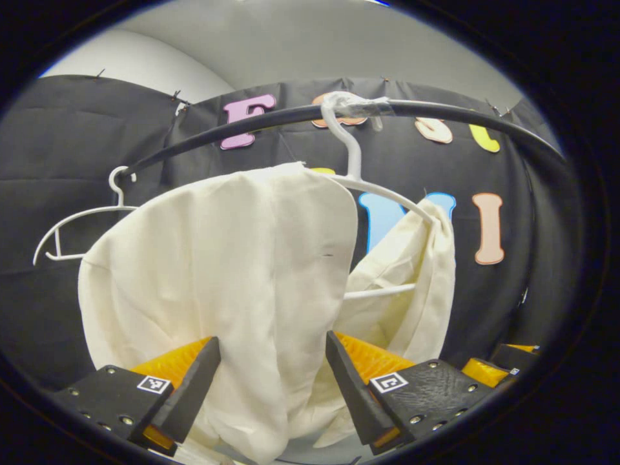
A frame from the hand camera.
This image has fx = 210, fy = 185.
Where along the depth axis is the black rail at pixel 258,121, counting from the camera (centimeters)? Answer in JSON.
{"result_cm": 18.3}
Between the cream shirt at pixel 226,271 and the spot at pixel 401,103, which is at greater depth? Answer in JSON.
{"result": "spot at pixel 401,103"}
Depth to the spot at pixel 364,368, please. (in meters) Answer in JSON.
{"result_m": 0.087}
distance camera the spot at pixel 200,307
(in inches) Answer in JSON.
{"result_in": 4.6}
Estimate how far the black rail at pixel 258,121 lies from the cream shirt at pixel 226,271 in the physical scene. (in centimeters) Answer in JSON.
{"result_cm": 17.4}
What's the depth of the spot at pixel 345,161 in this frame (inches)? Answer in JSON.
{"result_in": 29.9}
